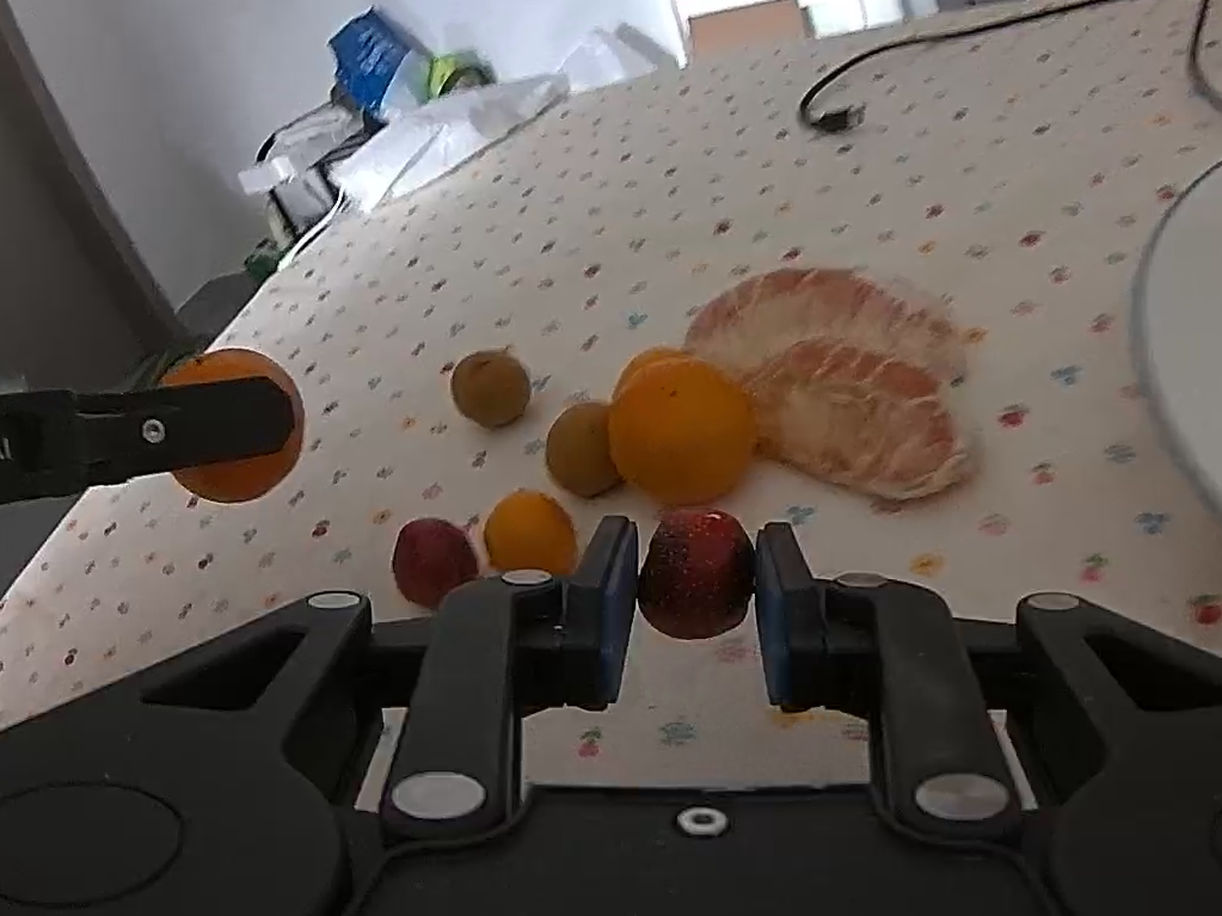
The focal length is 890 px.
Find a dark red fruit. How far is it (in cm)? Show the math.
Position in the image: (700, 564)
Edges: (693, 640), (698, 509)
Size in the image = sqrt((698 - 693)^2 + (640 - 509)^2) = 131 px
True size ≈ 1.9 cm
Distance = focal length * true size / size in the image = 890 * 1.9 / 131 = 12.9 cm
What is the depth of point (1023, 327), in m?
0.253
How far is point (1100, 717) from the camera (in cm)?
6.4
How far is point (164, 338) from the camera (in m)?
2.452
